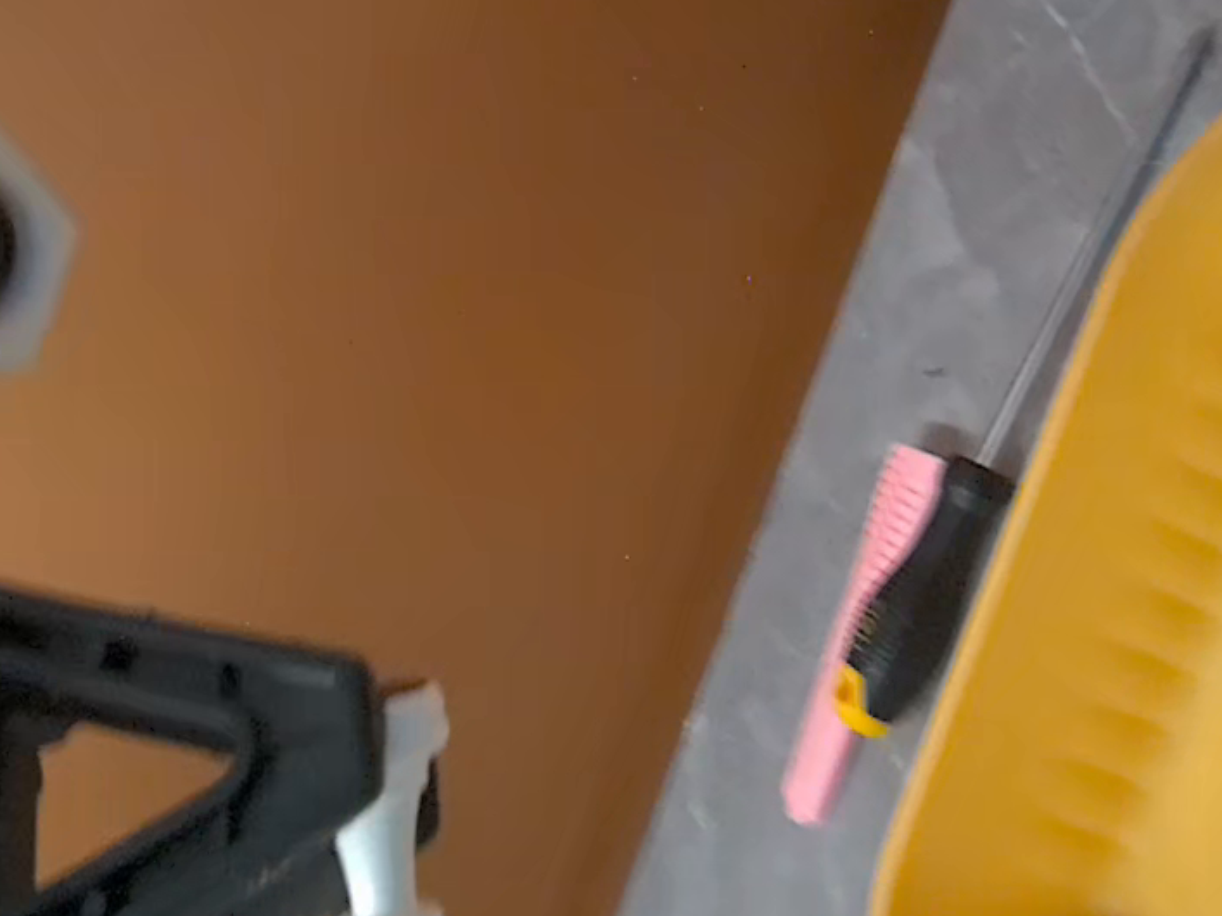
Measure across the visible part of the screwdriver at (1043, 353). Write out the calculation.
Real size ≈ 25.4 cm
Edge pixels: (856, 730), (1207, 27)
Size in pixels = √((1207 − 856)² + (730 − 27)²) = 786 px
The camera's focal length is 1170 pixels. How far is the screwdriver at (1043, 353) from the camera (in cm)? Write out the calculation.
Distance = focal length × real size / size in pixels = 1170 × 25.4 / 786 = 37.8 cm
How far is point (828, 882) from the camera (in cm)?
43.1
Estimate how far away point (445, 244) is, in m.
0.580
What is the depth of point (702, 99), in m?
0.594
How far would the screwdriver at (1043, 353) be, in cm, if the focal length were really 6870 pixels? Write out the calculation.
Distance = focal length × real size / size in pixels = 6870 × 25.4 / 786 = 222.0 cm
